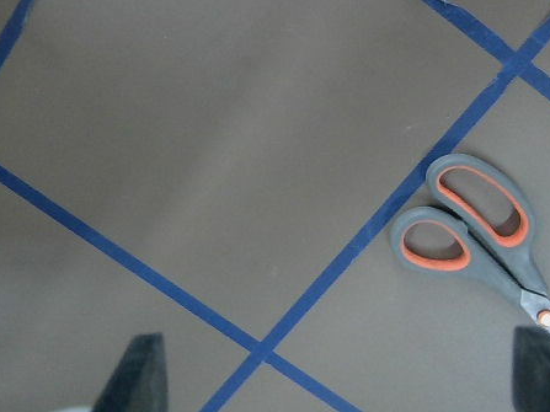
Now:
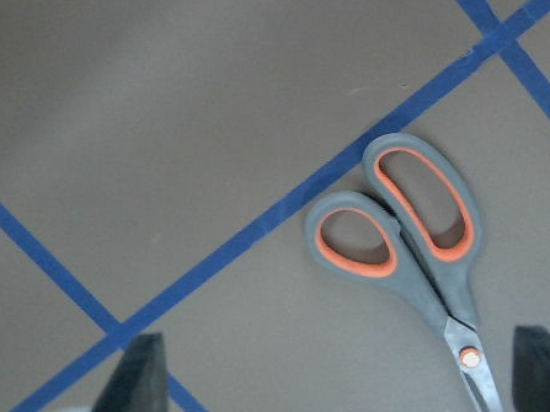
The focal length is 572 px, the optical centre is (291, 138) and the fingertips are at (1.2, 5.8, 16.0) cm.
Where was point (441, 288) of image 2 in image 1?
[510, 268]
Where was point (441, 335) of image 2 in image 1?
[519, 305]
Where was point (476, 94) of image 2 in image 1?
[507, 110]
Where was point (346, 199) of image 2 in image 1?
[419, 214]
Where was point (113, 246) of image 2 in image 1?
[242, 284]
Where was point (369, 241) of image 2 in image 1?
[445, 242]
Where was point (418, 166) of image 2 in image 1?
[472, 177]
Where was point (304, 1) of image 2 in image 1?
[354, 69]
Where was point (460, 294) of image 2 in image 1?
[528, 270]
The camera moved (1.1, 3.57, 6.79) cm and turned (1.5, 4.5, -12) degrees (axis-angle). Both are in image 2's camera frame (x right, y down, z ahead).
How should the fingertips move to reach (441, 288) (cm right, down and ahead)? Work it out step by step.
Match in image 1: (510, 268)
Lens distortion: small
With the camera's turn undone = (510, 268) rotated by (-1.5, -4.5, 12) degrees = (429, 318)
Disparity in y = 318 - 288 = 30 px
Pixels from centre = 318 - 138 = 180 px
Depth = (focal length * move down - pixels from centre * move ahead) / disparity = (572 * 3.57 - 180 * 6.79) / 30 = (2042.04 - 1222.2) / 30 = 819.84 / 30 = 27.3 cm
Right of the camera = (x - centre x) * depth / focal length = (441 - 291) * 27.3 / 572 = 7.2 cm
Down from the camera = (y - centre y) * depth / focal length = (288 - 138) * 27.3 / 572 = 7.2 cm
From the fingertips = (right, down, depth) - fingertips = (7.2, 7.2, 27.3) - (1.2, 5.8, 16.0) = (6.0, 1.4, 11.3) cm
Would the fingertips close on that exact spot? no
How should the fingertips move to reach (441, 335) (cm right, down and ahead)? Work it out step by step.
Match in image 1: (519, 305)
Lens distortion: small
With the camera's turn undone = (519, 305) rotated by (-1.5, -4.5, 12) degrees = (430, 355)
Disparity in y = 355 - 335 = 20 px
Pixels from centre = 355 - 138 = 217 px
Depth = (focal length * move down - pixels from centre * move ahead) / disparity = (572 * 3.57 - 217 * 6.79) / 20 = (2042.04 - 1473.43) / 20 = 568.61 / 20 = 28.4 cm
Right of the camera = (x - centre x) * depth / focal length = (441 - 291) * 28.4 / 572 = 7.4 cm
Down from the camera = (y - centre y) * depth / focal length = (335 - 138) * 28.4 / 572 = 9.8 cm
From the fingertips = (right, down, depth) - fingertips = (7.4, 9.8, 28.4) - (1.2, 5.8, 16.0) = (6.2, 4.0, 12.4) cm
Would the fingertips close on that exact spot? no
